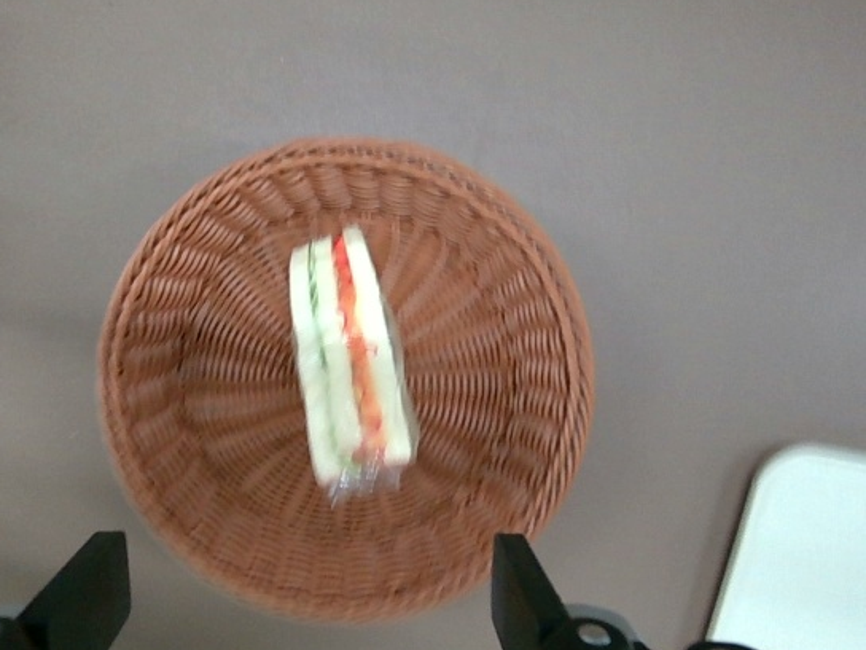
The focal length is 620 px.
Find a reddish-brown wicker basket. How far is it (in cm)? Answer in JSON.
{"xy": [201, 402], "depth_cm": 40.8}
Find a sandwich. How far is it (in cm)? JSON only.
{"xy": [352, 365], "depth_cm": 30.8}
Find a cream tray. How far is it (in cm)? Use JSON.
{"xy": [806, 593], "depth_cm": 43.9}
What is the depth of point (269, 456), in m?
0.412
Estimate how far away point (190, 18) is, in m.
0.383
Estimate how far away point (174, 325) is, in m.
0.392
